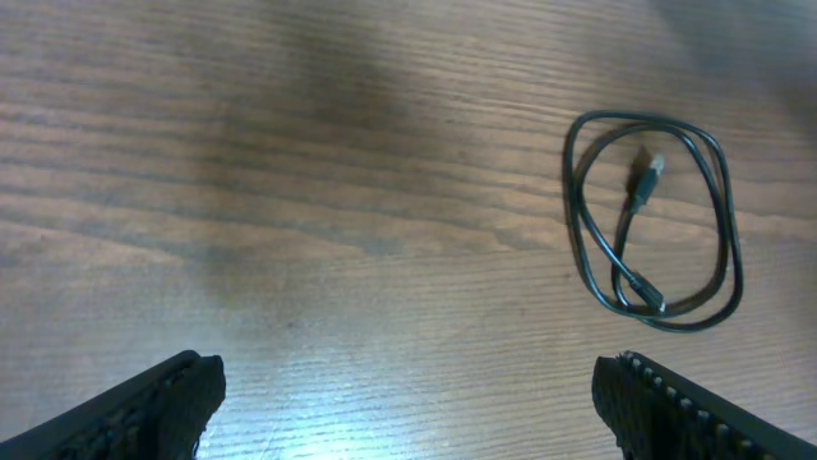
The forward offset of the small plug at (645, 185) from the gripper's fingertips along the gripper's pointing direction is 187 millimetres.
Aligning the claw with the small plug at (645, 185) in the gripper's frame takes 155 millimetres to the right and 21 millimetres down.
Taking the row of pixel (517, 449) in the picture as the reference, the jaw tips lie above it.
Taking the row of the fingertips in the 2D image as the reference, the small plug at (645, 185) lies above it.
